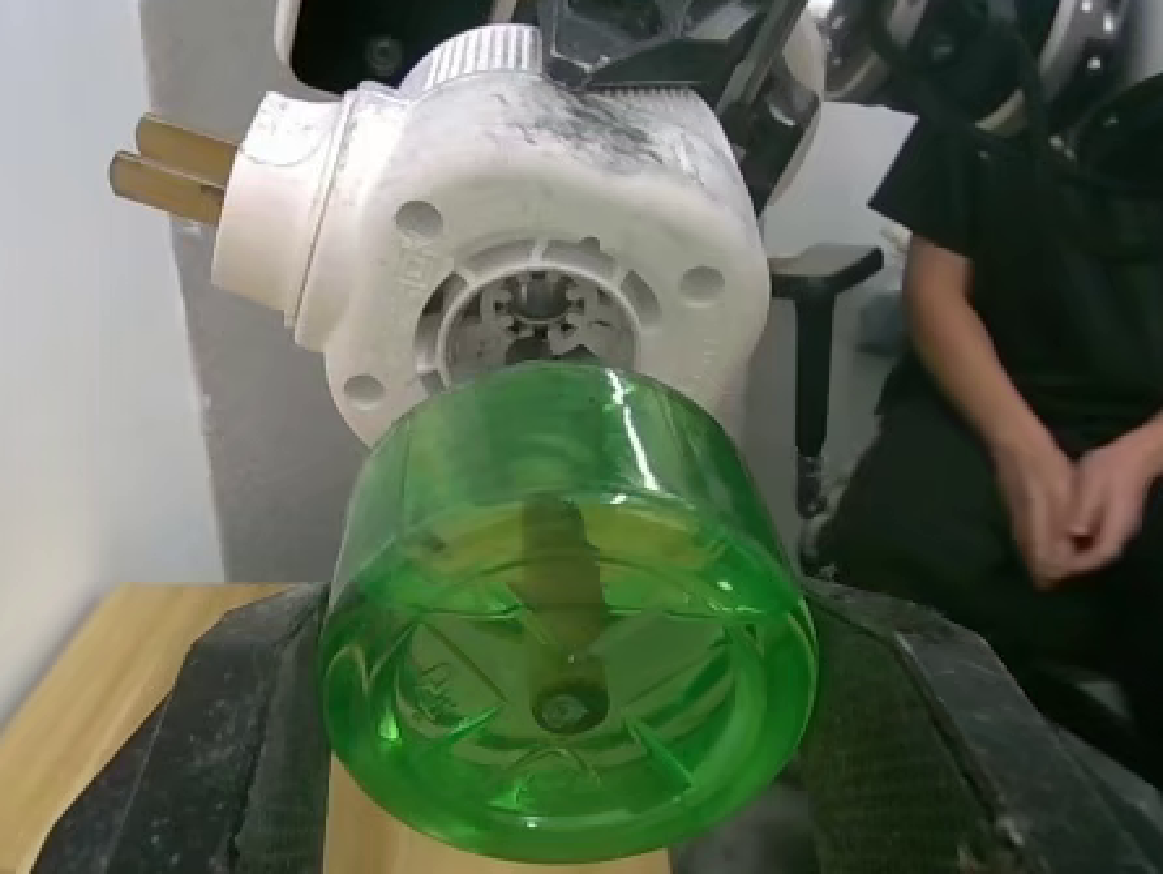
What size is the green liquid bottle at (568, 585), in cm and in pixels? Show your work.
Actual span ≈ 4.7 cm
Edges: (568, 363), (568, 859)
Span in the image = 859 − 363 = 496 px
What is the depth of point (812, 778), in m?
0.094
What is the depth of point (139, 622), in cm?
53.8
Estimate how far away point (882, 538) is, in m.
0.922
